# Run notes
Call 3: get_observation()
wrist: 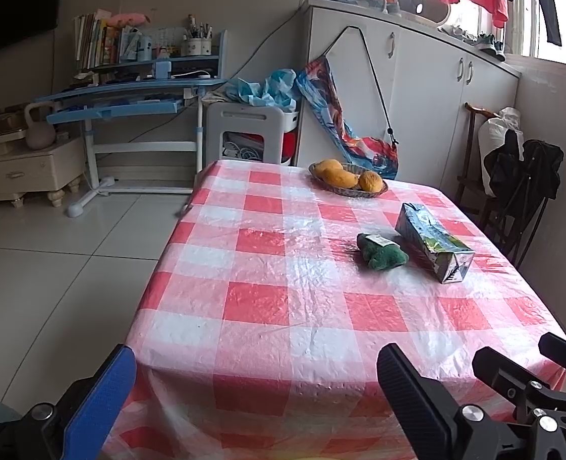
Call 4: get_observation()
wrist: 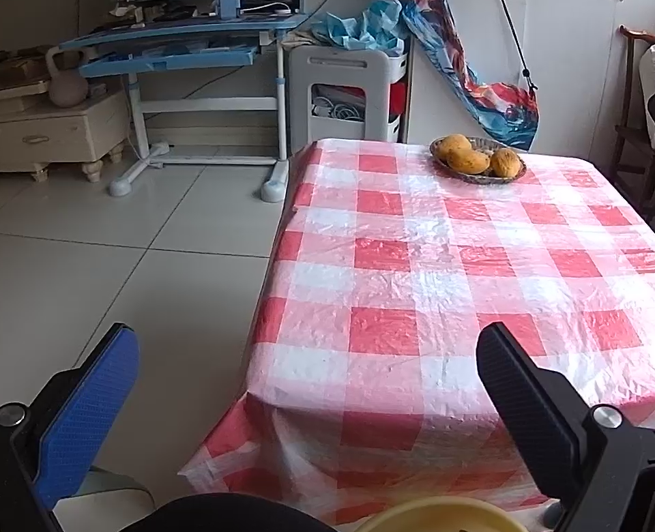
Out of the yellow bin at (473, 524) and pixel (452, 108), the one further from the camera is pixel (452, 108).
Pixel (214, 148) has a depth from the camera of 168.5 cm.
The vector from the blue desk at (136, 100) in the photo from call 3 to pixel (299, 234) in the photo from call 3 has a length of 97.1 cm.
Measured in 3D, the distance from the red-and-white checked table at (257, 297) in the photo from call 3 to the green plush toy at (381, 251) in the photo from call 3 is 15.2 cm.
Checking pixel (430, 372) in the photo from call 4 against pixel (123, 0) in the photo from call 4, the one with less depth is pixel (430, 372) in the photo from call 4.
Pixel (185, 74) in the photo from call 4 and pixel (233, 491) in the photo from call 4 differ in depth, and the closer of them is pixel (233, 491) in the photo from call 4.
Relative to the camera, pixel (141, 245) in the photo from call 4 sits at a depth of 116.2 cm.
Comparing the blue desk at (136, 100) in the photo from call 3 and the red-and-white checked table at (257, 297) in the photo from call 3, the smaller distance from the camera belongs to the red-and-white checked table.
